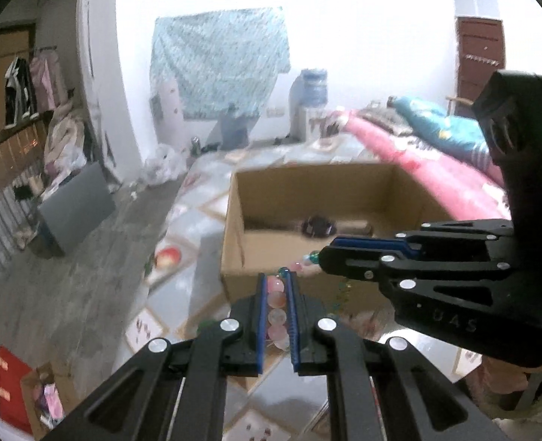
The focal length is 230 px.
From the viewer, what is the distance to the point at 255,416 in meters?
0.181

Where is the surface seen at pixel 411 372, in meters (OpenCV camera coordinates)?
(0.044, 0.047, 0.050)

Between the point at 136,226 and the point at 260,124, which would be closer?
the point at 136,226

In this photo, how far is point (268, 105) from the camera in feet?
6.932

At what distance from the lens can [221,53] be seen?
1718 millimetres

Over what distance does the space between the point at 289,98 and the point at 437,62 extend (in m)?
2.035

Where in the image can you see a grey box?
[74,205]

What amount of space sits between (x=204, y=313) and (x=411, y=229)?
0.357m

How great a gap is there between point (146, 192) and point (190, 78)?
1184mm

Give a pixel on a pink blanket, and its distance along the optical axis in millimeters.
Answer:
[423,160], 570 millimeters

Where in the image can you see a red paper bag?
(12, 392)

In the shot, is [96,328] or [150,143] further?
[150,143]

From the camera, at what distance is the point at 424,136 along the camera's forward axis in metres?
0.728

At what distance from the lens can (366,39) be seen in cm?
168.7

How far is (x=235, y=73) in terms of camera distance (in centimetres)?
186.6

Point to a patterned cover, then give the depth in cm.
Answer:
(182, 213), 48.5 cm

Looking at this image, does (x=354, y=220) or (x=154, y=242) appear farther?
(x=154, y=242)

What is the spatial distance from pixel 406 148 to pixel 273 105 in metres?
1.794

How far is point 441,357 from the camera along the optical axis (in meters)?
0.198

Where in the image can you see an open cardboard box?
(235, 235)

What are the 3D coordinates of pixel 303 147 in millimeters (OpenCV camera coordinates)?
(110, -247, 751)

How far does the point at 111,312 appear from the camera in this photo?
78.5 centimetres
